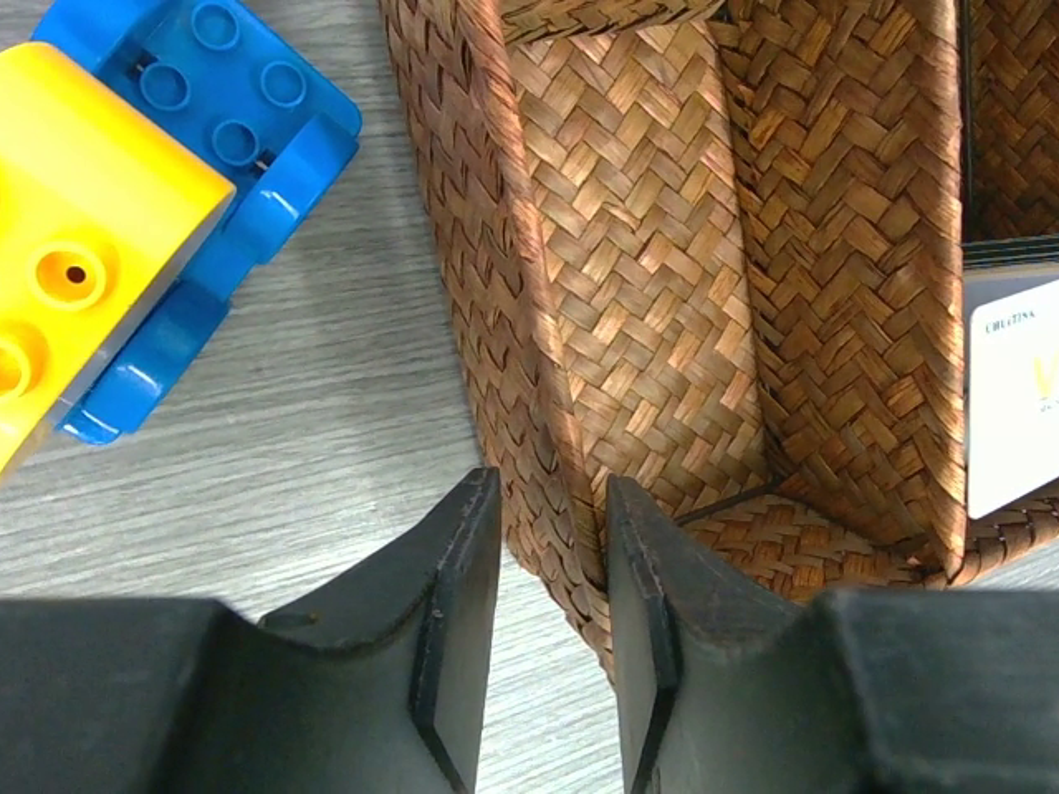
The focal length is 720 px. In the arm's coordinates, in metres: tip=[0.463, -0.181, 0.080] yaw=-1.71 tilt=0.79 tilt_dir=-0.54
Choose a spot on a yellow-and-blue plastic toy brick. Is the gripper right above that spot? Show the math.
Yellow-and-blue plastic toy brick: pixel (25, 248)
Going straight down, the gripper lands at: (545, 486)
Gap right in the picture ≈ -0.081 m
Gap up in the picture ≈ 0.047 m
Picture right, in the arm's axes = (cos(yaw), sin(yaw)) = (cos(-1.71), sin(-1.71)) = (-0.139, -0.990)
Picture up, in the arm's axes = (-sin(yaw), cos(yaw)) = (0.990, -0.139)
Move = gap right × picture right + gap up × picture up = -0.081 × (-0.139, -0.990) + 0.047 × (0.990, -0.139) = (0.058, 0.074) m
New position = tip + move = (0.463, -0.181) + (0.058, 0.074) = (0.521, -0.107) m
Length of the move = √(0.058² + 0.074²) = 0.094 m
Lined up (within 0.02 m)? 0.094 ≥ 0.02, so no
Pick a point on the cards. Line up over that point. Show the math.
Cards: pixel (1058, 387)
Going straight down, the gripper lands at: (545, 486)
Gap right in the picture ≈ 0.136 m
Gap up in the picture ≈ 0.016 m
Picture right, in the arm's axes = (cos(yaw), sin(yaw)) = (cos(-1.71), sin(-1.71)) = (-0.139, -0.990)
Picture up, in the arm's axes = (-sin(yaw), cos(yaw)) = (0.990, -0.139)
Move = gap right × picture right + gap up × picture up = 0.136 × (-0.139, -0.990) + 0.016 × (0.990, -0.139) = (-0.003, -0.137) m
New position = tip + move = (0.463, -0.181) + (-0.003, -0.137) = (0.460, -0.318) m
Length of the move = √((-0.003)² + (-0.137)²) = 0.137 m
Lined up before the move (within 0.02 m)? 0.137 ≥ 0.02, so no
